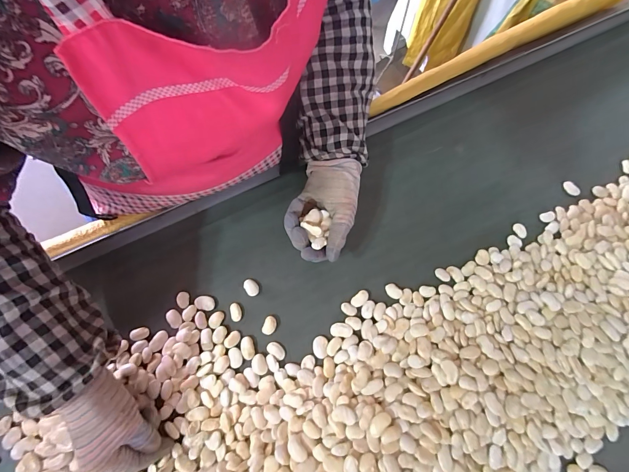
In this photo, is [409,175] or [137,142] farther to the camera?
[409,175]

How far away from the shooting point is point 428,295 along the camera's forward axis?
1.420ft

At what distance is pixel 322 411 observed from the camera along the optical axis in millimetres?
374

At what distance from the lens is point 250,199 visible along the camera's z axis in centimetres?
46.5

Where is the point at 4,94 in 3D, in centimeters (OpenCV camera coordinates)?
(-16.9, -7.7, 16.9)

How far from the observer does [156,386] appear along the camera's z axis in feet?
1.305

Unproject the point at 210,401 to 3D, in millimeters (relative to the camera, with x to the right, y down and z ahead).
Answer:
(-129, 206, 387)

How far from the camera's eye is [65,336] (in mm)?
308

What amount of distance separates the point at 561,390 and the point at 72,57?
0.557 m

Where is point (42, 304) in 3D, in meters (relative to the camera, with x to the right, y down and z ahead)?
(-0.266, 0.067, 0.303)

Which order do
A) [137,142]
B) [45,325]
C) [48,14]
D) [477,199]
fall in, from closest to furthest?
[48,14], [137,142], [45,325], [477,199]

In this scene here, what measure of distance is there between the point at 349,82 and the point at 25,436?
59.6cm

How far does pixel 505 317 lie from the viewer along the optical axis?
16.15 inches

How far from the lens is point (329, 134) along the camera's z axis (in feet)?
1.305

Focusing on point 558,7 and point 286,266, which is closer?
point 286,266

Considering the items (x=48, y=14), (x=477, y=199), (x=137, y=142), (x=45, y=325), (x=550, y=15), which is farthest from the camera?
(x=550, y=15)

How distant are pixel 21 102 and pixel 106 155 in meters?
0.065

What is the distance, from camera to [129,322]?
1.374ft

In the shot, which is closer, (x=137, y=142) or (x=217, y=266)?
(x=137, y=142)

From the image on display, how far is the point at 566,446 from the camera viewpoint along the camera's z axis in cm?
37.5

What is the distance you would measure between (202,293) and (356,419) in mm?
254

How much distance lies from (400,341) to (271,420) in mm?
188

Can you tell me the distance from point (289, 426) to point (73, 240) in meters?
0.373
